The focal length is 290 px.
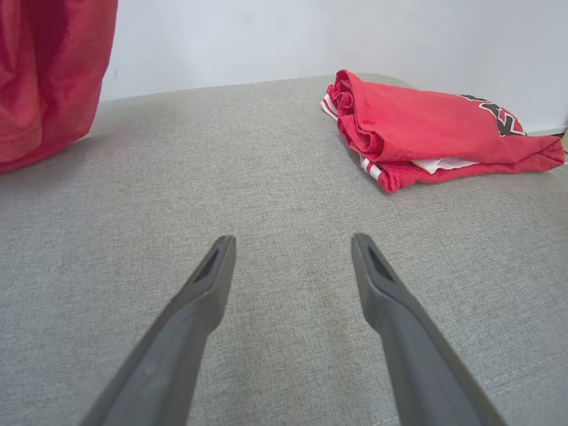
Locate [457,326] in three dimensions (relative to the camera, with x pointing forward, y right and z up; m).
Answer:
(0.154, 0.100, -0.065)

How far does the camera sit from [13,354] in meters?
0.155

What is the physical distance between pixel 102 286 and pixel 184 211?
7.2 cm

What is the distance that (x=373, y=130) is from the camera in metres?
0.237

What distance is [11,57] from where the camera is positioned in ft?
0.713

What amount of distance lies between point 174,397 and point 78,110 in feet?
0.943

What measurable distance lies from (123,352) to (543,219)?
0.303m

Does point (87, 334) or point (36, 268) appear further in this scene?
point (36, 268)

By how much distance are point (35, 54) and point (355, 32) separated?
55.8cm

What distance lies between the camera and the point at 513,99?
758mm

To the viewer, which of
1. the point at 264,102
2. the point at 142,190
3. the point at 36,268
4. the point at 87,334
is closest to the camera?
the point at 87,334

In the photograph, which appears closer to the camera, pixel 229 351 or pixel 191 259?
pixel 229 351

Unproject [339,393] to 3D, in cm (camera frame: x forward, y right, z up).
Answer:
(13.5, 2.7, -9.0)

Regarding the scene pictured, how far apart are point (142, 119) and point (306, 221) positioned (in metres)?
0.243

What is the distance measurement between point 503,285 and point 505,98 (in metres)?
0.824

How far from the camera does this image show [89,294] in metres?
0.177

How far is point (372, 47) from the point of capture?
624 mm

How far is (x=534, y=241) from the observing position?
19.4cm

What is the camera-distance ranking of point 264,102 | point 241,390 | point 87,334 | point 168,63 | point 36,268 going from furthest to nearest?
point 168,63 > point 264,102 > point 36,268 > point 87,334 > point 241,390

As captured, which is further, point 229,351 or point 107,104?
point 107,104

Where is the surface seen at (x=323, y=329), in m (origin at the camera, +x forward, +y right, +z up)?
(0.156, 0.022, -0.065)

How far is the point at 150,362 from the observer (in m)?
0.062

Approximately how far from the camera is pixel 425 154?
0.721 ft
